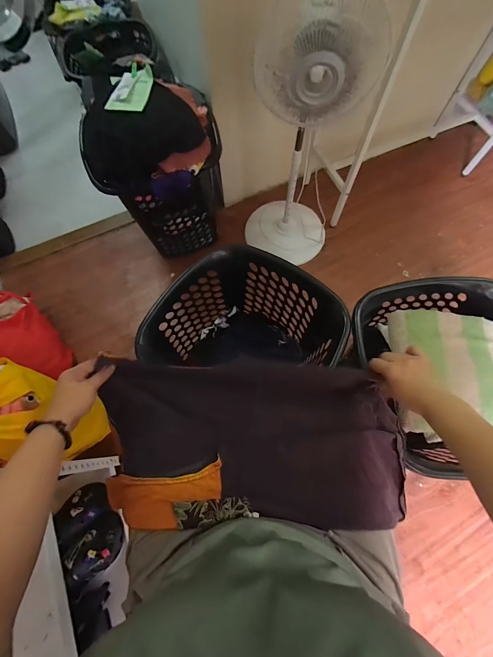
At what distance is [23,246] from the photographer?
1.298 meters

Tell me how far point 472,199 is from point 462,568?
4.643ft

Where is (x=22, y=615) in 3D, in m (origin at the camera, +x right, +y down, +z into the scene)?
(-0.398, 0.508, 0.498)

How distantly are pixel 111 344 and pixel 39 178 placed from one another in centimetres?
100.3

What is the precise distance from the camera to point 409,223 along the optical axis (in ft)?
3.928

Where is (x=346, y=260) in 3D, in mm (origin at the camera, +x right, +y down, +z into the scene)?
(421, -286, 1184)

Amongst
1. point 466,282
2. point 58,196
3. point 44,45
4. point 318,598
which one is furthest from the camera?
point 44,45

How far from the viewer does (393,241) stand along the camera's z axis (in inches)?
46.84

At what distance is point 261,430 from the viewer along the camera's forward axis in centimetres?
45.5

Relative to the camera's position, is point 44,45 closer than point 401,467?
No

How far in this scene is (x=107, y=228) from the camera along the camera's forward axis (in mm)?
1264

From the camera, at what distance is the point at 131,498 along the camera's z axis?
0.466 m

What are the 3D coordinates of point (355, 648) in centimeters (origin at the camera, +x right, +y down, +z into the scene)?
(7.4, 21.7, 19.0)

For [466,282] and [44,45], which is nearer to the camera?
[466,282]

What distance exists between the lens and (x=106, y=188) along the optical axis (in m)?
0.824

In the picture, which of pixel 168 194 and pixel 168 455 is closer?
pixel 168 455

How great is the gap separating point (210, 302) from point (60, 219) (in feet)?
3.527

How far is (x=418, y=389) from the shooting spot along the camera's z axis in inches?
16.68

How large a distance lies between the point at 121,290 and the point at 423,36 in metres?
1.650

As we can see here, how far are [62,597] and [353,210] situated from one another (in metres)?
1.469

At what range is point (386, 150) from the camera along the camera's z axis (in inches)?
54.69

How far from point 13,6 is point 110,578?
7.648ft

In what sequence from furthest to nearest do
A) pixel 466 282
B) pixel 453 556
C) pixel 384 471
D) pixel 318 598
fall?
pixel 453 556 > pixel 466 282 > pixel 384 471 > pixel 318 598
